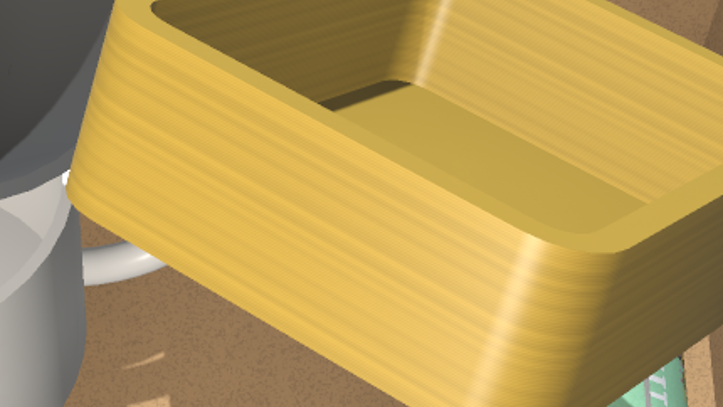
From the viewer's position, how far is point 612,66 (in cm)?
46.1

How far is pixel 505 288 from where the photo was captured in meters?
0.35

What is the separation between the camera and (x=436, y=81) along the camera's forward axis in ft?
1.59

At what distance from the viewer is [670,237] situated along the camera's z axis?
36.7cm

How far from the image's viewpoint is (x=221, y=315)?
1.923 feet
